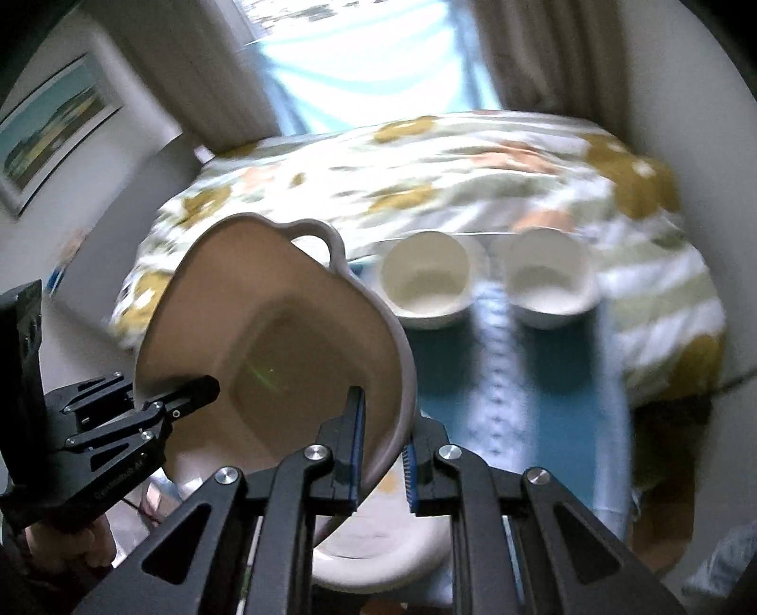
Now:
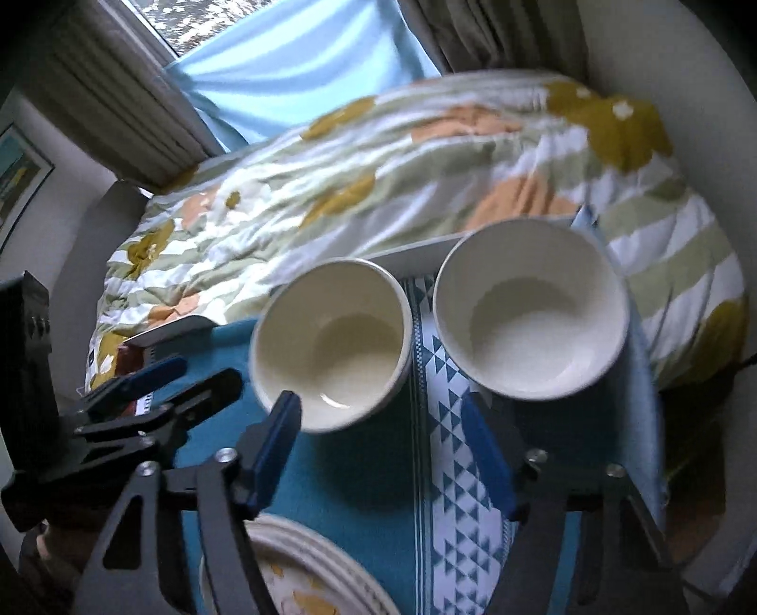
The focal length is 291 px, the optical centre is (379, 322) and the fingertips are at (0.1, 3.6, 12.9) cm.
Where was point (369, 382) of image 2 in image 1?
[437, 309]
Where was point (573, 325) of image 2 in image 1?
[568, 296]
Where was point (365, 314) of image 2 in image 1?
[441, 269]
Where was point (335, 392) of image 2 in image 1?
[412, 312]
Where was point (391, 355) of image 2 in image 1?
[452, 295]
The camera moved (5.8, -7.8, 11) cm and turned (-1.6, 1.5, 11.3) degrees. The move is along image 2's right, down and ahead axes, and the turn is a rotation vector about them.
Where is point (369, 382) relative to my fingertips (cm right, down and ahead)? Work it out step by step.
In image 1: (437, 309)
Lens distortion: small
Corrected for the turn = (437, 309) rotated by (1.6, -1.5, -11.3) degrees = (425, 291)
Parallax in y = 291 - 382 = -91 px
Pixels from centre = 291 - 322 = -31 px
Depth = (focal length * move down - pixels from centre * move ahead) / parallax = (291 * (-7.8) - (-31) * 11) / (-91) = (-2269.8 - (-341)) / (-91) = -1928.8 / (-91) = 21.2 cm
Right of the camera = (x - centre x) * depth / focal length = (369 - 379) * 21.2 / 291 = -0.7 cm
Down from the camera = (y - centre y) * depth / focal length = (382 - 322) * 21.2 / 291 = 4.4 cm
From the fingertips = (right, down, depth) - fingertips = (-0.7, 4.4, 21.2) - (0.1, 3.6, 12.9) = (-0.8, 0.8, 8.3) cm
Between the fingers? no
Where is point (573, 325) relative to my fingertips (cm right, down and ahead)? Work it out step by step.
In image 1: (568, 296)
Lens distortion: too large to triangulate
Depth ≈ 16.3 cm
Right of the camera ≈ 13.0 cm
Down from the camera ≈ 0.2 cm
From the fingertips = (right, down, depth) - fingertips = (13.0, 0.2, 16.3) - (0.1, 3.6, 12.9) = (12.9, -3.4, 3.4) cm
Between the fingers? no
